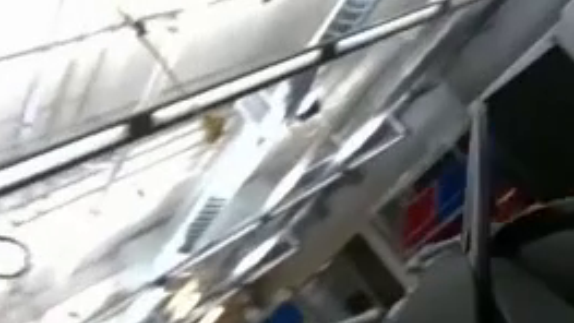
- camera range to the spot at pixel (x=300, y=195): 225.8 inches
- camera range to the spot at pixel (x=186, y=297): 225.1 inches
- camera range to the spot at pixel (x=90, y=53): 157.0 inches
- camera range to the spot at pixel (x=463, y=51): 220.6 inches
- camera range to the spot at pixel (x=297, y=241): 222.4 inches
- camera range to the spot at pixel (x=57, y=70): 155.0 inches
